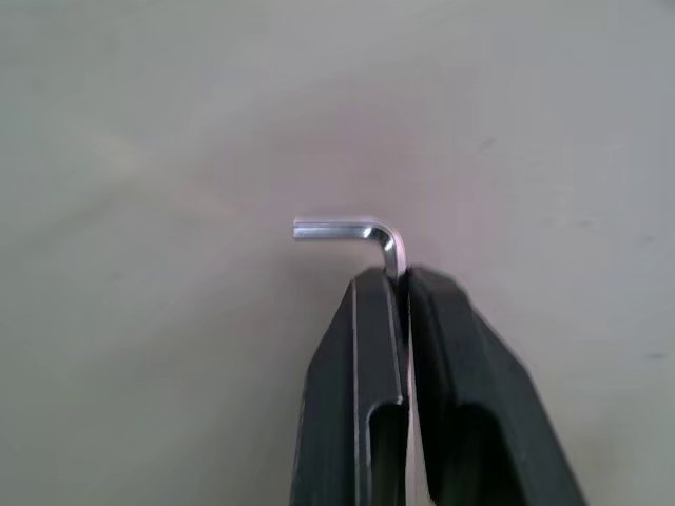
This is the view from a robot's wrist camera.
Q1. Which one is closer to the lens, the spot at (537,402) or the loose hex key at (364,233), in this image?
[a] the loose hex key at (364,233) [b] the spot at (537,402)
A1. [b]

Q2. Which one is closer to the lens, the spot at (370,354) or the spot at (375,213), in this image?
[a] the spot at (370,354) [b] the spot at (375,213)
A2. [a]

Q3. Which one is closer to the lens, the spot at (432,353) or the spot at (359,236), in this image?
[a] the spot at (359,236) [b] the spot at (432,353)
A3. [b]

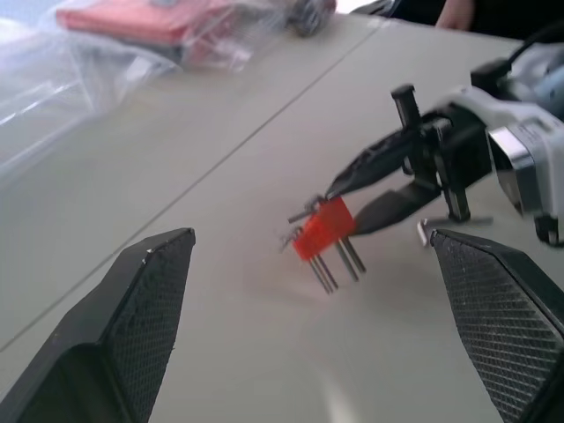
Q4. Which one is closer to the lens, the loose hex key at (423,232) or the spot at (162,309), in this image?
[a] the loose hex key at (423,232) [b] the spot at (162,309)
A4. [b]

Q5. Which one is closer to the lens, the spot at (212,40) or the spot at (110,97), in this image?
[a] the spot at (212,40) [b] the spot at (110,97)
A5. [b]

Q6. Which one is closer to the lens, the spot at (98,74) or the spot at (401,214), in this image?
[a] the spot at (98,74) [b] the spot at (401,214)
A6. [b]

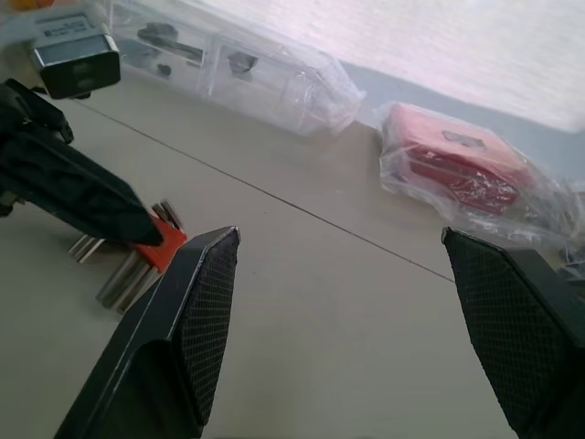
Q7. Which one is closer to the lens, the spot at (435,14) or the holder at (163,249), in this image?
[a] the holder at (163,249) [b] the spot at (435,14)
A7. [a]

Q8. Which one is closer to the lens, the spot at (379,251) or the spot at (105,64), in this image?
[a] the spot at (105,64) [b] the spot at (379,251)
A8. [a]

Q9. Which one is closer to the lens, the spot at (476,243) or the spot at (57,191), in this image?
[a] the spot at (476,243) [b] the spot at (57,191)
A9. [a]

